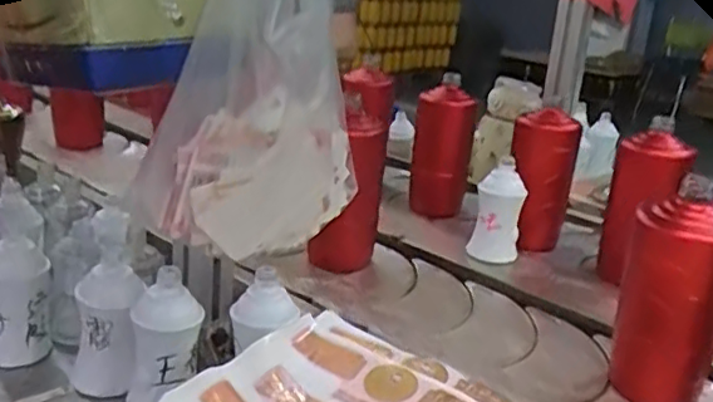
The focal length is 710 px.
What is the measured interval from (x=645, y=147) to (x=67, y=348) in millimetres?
637

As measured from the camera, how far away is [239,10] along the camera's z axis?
50.5cm

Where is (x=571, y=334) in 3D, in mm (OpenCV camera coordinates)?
(213, 132, 706)

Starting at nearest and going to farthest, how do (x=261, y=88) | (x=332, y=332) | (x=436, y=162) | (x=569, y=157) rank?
1. (x=261, y=88)
2. (x=332, y=332)
3. (x=569, y=157)
4. (x=436, y=162)

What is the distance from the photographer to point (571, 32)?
105.0 cm

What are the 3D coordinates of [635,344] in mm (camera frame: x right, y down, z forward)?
(235, 121, 600)

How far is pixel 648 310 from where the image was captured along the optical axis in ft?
1.93

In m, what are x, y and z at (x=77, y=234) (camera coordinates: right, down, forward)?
(-0.250, 0.030, 0.639)

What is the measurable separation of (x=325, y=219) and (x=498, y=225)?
0.958 feet

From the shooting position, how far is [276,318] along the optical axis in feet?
1.86

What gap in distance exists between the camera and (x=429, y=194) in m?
0.98

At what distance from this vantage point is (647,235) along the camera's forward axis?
0.58 metres

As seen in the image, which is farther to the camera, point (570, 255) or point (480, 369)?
point (570, 255)

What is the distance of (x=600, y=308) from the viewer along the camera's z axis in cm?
73.9

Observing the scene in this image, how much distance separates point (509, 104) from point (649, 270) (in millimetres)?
624

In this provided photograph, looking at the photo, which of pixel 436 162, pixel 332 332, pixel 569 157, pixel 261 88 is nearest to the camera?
pixel 261 88

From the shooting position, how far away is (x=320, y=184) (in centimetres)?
56.8

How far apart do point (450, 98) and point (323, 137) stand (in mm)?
482

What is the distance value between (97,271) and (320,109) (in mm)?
227

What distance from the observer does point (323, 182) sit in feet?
1.88

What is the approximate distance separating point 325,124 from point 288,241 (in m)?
0.11

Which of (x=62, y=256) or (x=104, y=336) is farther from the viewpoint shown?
(x=62, y=256)

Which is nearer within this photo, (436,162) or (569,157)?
(569,157)
